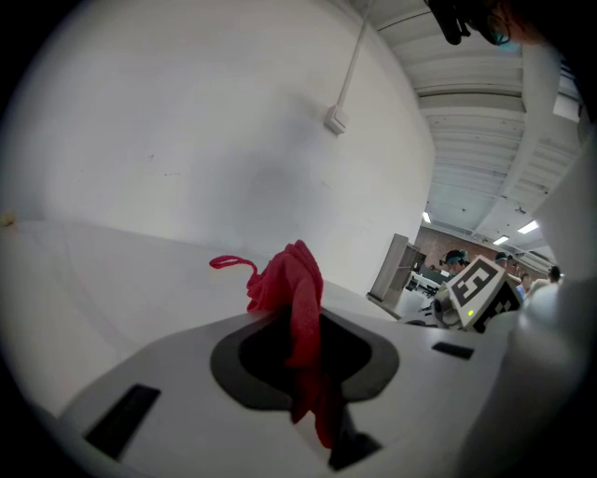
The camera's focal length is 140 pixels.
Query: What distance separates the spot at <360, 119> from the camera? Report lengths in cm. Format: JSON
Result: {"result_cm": 52.0}
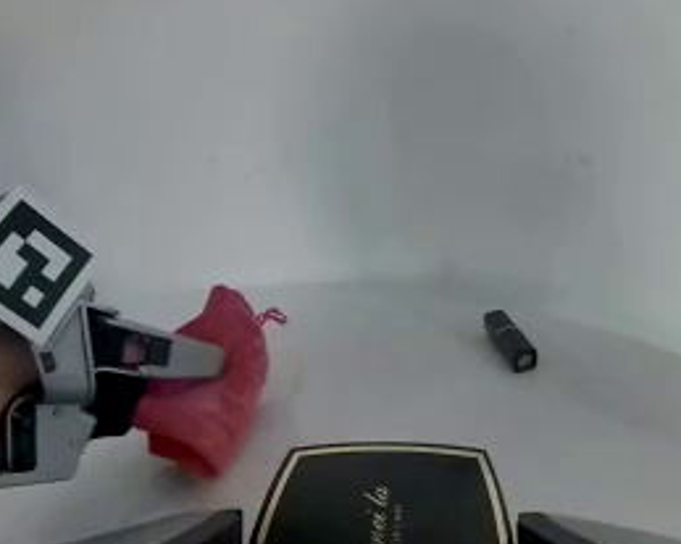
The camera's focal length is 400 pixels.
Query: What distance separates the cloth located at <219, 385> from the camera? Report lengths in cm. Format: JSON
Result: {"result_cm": 29.4}
